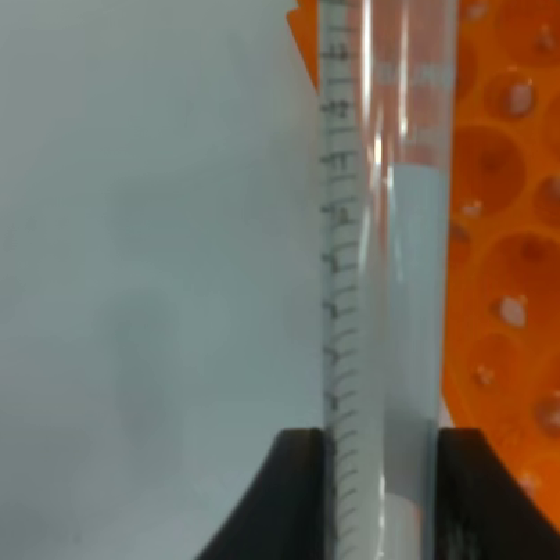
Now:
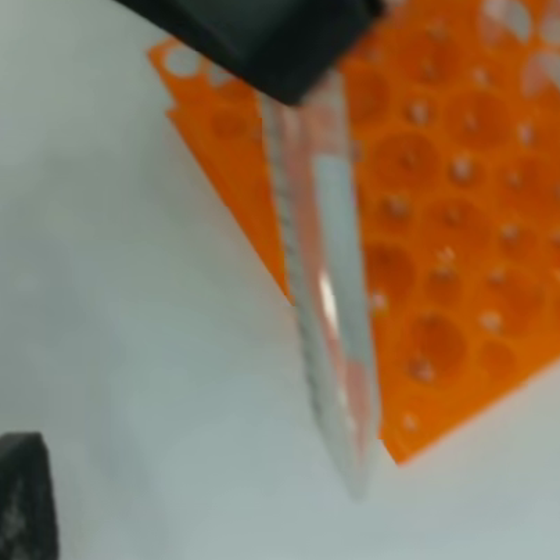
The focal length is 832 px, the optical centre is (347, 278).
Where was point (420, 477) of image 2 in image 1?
hidden
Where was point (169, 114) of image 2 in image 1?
[289, 16]
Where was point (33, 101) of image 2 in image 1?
out of view
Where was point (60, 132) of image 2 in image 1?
[151, 23]
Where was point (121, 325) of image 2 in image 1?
[181, 277]
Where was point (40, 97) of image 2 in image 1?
out of view
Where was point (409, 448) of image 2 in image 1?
hidden
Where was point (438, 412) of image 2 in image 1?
out of view
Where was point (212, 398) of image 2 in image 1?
[276, 391]
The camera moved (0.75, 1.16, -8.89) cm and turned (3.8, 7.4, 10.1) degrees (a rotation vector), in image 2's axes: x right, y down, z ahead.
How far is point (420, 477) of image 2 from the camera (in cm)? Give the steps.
Match in image 1: hidden, so can't triangulate
Depth ≈ 35.9 cm
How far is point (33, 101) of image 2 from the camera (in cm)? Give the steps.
Match in image 1: out of view, so can't triangulate
Depth ≈ 40.8 cm
